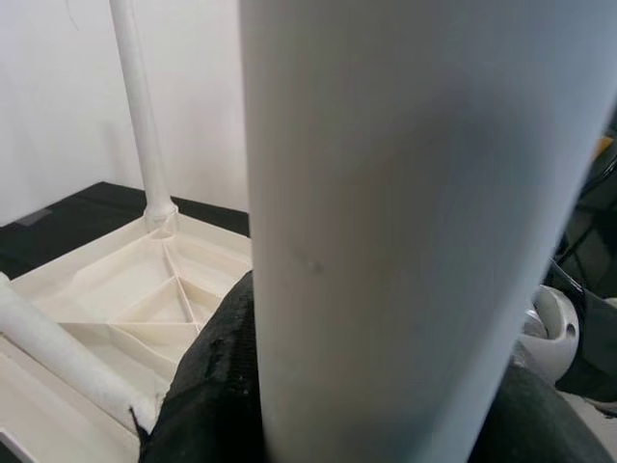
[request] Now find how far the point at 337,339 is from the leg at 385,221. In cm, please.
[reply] Roughly 2.4 centimetres
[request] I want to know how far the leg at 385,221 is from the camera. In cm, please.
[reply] Roughly 6.1 centimetres
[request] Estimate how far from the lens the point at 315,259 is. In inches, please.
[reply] Roughly 2.7 inches
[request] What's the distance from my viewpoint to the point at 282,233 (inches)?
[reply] Roughly 2.8 inches
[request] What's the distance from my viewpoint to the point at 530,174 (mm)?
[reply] Roughly 57 millimetres
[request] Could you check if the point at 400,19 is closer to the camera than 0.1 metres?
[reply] Yes
